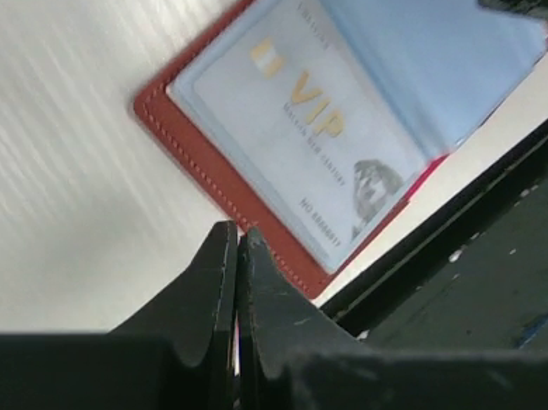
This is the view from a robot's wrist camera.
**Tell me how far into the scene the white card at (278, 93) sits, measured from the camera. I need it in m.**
0.194 m.

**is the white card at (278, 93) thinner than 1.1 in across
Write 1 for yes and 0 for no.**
0

